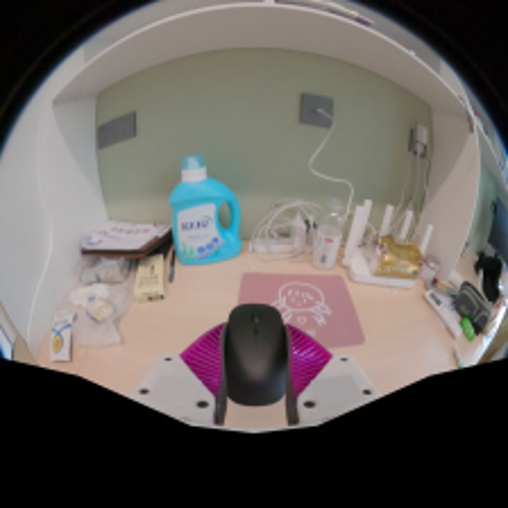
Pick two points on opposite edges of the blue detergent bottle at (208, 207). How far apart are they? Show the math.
Real size: about 16.7 cm
Opposite edges: (172, 212), (240, 204)
Size in the image = sqrt((240 - 172)^2 + (212 - 204)^2) = 68 px
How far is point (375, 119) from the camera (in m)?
0.383
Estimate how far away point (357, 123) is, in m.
0.403
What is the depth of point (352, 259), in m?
0.490
